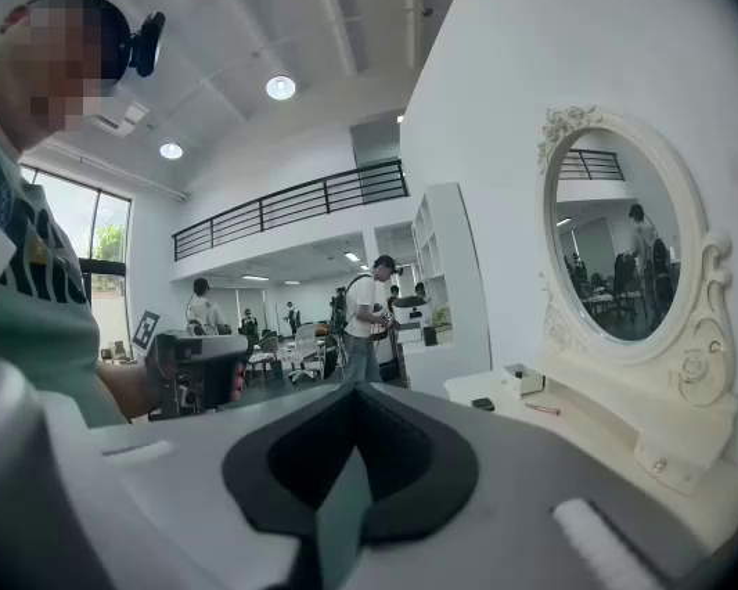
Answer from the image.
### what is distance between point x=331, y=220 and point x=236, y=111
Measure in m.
Close to 3.483 m.

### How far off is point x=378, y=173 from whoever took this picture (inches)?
Its depth is about 132.8 in.

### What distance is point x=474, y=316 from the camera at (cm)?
About 126.4 cm from the camera.

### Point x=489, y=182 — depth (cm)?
84.3 cm.

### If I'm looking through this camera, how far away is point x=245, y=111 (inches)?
I'd say 128.1 in.

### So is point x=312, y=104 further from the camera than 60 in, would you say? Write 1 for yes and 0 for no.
1

